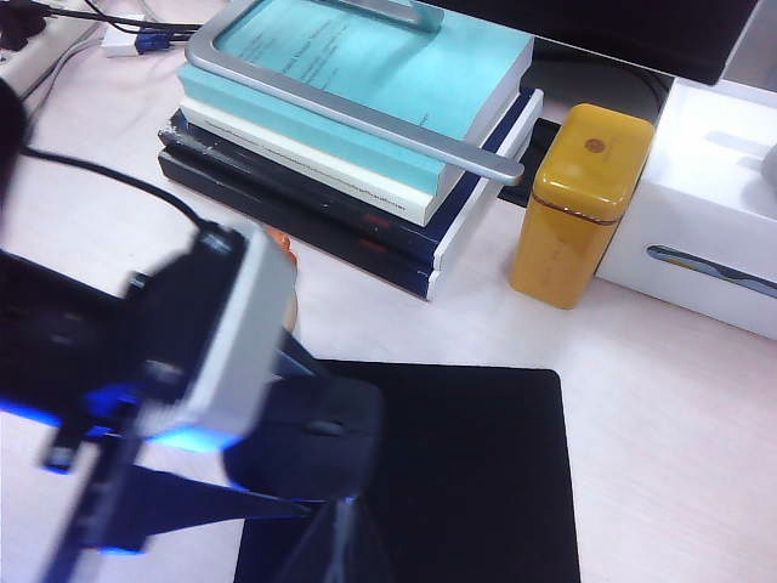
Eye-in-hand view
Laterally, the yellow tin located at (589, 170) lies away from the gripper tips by 5.0 inches right.
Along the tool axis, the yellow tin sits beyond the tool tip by 11.2 inches.
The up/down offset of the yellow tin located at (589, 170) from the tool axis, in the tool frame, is 1.6 inches down.
